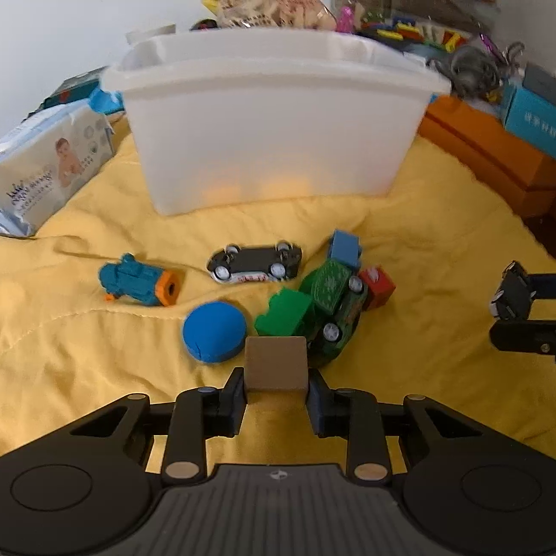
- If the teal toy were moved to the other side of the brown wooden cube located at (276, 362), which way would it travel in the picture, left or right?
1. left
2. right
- 2
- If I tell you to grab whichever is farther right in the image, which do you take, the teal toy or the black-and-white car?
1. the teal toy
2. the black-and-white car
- 2
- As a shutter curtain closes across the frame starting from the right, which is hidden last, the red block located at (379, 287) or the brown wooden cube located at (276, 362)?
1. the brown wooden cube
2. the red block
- 1
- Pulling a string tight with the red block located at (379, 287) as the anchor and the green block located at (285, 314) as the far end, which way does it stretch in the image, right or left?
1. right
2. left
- 2
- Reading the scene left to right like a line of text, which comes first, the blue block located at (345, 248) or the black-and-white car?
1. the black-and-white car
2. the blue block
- 1
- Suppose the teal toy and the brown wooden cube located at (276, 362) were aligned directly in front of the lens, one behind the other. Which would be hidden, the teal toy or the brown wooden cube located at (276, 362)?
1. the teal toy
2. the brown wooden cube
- 1
